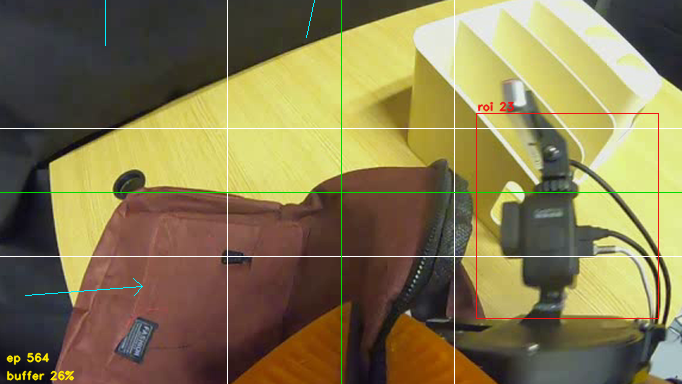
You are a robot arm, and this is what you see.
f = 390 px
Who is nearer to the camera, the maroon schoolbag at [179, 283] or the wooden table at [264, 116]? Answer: maroon schoolbag
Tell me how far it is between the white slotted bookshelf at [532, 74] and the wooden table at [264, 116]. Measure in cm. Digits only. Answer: 41.4
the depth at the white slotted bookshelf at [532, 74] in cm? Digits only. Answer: 45.3
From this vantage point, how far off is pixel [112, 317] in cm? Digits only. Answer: 31.6
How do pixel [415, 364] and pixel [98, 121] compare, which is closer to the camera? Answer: pixel [415, 364]
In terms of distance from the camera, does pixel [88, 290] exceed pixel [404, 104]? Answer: No.
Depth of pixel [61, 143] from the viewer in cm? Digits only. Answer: 52.5
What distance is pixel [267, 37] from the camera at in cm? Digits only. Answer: 59.4
